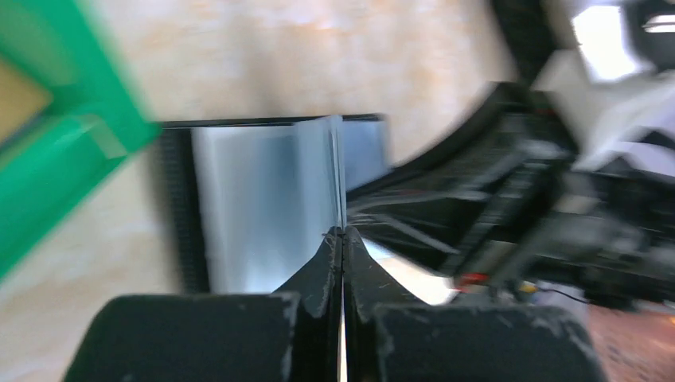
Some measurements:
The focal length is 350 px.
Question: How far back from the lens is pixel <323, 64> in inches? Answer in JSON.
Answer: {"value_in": 8.5}

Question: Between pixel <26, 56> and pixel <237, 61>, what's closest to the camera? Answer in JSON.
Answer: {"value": "pixel <26, 56>"}

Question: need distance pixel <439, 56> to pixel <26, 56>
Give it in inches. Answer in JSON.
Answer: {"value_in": 11.3}

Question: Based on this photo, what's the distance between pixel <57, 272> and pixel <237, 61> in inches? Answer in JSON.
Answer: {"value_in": 4.7}

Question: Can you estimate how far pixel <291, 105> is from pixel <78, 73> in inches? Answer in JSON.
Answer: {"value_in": 4.8}

